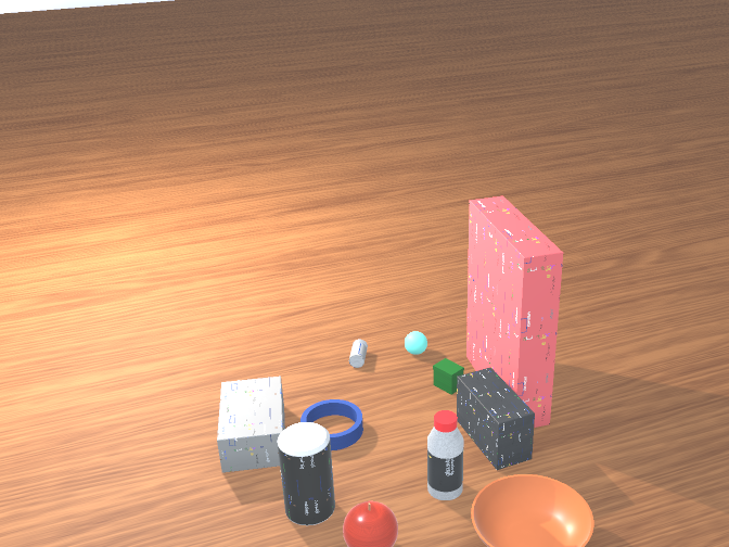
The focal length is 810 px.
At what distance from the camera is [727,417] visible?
1202 millimetres

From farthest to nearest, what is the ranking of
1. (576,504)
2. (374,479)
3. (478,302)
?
(478,302) → (374,479) → (576,504)

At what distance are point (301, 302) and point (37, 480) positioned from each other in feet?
1.93

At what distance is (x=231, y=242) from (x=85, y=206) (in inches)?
18.63

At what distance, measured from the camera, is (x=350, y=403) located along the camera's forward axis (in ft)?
4.07

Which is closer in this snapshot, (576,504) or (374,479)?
(576,504)

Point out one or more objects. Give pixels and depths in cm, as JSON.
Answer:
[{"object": "box", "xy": [513, 301], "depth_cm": 112.4}, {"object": "block", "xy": [447, 376], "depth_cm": 127.7}, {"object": "can", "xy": [306, 473], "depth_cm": 100.5}, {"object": "ball", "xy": [416, 343], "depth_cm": 137.1}]

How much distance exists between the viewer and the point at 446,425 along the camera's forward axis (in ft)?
3.38

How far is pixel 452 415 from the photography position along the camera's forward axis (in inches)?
41.17

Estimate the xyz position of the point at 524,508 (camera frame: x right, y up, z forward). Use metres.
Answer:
(0.209, -0.306, 1.045)

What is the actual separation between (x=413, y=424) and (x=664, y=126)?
1.66m

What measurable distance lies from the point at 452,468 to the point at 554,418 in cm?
24.4

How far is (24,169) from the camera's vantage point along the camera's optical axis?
91.84 inches

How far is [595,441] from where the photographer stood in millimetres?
1168

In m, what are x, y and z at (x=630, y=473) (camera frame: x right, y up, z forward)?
(0.369, -0.277, 1.104)

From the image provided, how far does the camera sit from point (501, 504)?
104.4 cm

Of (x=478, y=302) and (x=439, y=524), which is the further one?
(x=478, y=302)

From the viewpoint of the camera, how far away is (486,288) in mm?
1228
